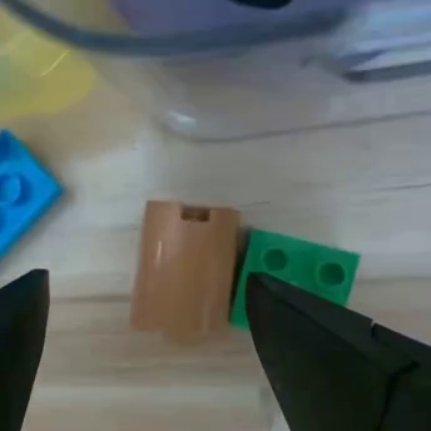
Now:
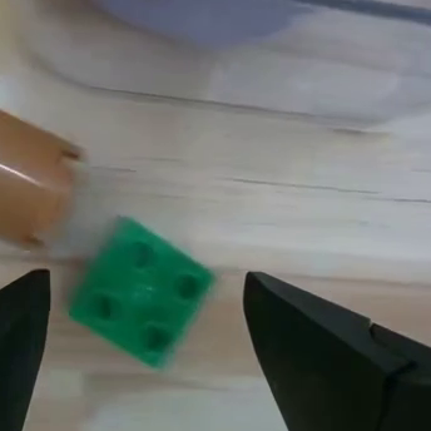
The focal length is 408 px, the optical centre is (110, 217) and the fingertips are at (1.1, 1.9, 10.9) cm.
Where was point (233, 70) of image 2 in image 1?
[348, 95]
